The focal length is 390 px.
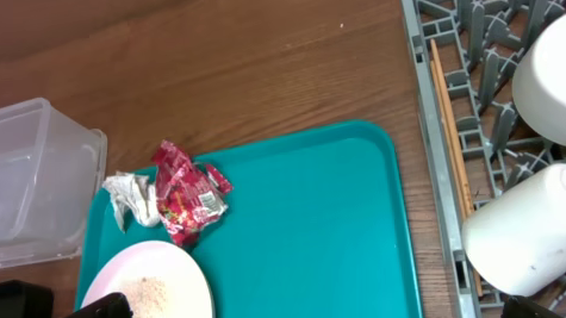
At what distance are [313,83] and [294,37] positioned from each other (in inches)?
3.31

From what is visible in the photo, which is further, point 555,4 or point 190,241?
point 190,241

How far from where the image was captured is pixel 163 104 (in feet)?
1.906

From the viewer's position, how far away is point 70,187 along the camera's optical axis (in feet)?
1.713

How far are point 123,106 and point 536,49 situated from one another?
1.799 ft

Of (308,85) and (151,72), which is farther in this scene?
(151,72)

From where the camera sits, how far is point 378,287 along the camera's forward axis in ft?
1.187

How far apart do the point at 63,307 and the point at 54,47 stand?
1.599 ft

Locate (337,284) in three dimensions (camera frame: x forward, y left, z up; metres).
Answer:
(0.379, -0.055, -0.125)

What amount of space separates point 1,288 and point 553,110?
66.9 centimetres

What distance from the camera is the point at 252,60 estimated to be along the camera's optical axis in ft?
1.779

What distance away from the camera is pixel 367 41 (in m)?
0.476

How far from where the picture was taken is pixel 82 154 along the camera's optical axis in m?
0.554

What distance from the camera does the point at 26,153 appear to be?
0.646 meters

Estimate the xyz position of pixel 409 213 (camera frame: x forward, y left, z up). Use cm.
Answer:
(37.6, -12.7, -5.5)

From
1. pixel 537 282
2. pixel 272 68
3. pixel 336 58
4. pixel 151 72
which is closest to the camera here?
pixel 537 282

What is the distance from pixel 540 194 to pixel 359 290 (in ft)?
0.632

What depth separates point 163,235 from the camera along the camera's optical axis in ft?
1.599

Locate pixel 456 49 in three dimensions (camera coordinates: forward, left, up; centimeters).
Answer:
(41.6, -19.2, 12.1)

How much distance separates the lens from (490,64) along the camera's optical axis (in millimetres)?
315

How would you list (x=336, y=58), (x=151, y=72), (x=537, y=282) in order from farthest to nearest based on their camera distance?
(x=151, y=72)
(x=336, y=58)
(x=537, y=282)

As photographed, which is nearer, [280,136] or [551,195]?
[551,195]

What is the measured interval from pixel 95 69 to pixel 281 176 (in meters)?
0.420
